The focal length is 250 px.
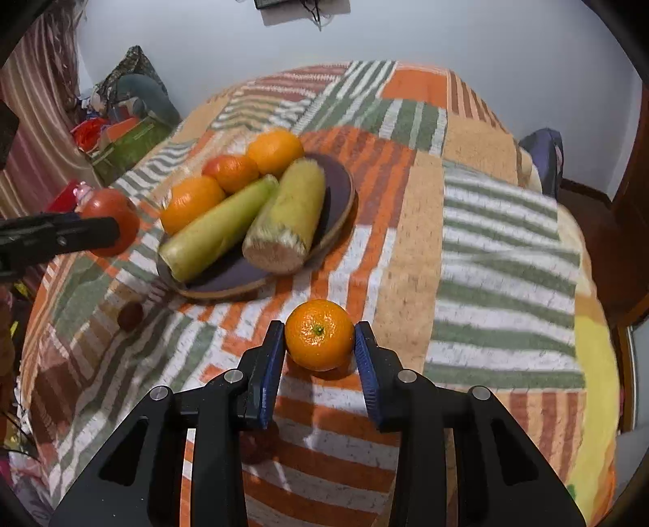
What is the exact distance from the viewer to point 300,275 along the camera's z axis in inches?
6.29

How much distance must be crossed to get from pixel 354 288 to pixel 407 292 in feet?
0.102

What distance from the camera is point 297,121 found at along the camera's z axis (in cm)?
33.5

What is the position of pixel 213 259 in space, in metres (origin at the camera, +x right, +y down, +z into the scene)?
(-0.075, -0.007, 0.172)

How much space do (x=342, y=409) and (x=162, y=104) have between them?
1691 millimetres

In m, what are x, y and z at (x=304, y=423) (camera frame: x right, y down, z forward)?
(-0.006, 0.077, 0.107)

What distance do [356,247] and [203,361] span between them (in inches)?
4.91

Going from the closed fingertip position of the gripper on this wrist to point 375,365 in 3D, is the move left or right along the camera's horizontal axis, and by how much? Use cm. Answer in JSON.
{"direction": "right", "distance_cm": 2.0}

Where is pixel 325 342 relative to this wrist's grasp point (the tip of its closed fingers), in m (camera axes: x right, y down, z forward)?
(0.002, -0.005, -0.025)

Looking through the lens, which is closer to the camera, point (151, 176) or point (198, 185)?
point (198, 185)

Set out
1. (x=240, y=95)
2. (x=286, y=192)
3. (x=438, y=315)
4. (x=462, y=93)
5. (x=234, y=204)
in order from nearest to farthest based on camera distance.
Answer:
(x=438, y=315)
(x=286, y=192)
(x=234, y=204)
(x=462, y=93)
(x=240, y=95)

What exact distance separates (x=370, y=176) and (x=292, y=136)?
8.6cm

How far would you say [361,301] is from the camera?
14.0cm

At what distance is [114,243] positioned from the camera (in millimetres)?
111

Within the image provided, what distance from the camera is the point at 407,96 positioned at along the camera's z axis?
1.060 ft

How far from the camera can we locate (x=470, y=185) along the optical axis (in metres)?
0.186

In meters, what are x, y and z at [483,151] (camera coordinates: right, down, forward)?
(0.229, -0.162, 0.261)

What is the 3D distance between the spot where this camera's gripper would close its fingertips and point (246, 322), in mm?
49

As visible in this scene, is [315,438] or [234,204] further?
[234,204]

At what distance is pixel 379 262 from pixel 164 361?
0.521 feet

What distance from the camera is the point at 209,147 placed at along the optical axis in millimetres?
344

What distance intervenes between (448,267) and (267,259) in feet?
0.344

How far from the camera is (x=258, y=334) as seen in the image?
143 mm

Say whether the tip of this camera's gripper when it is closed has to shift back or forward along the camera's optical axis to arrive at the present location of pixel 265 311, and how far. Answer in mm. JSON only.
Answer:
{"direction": "forward", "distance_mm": 22}

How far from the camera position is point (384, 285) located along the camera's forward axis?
0.137 metres

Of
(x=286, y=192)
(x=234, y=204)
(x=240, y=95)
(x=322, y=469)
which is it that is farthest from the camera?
(x=240, y=95)
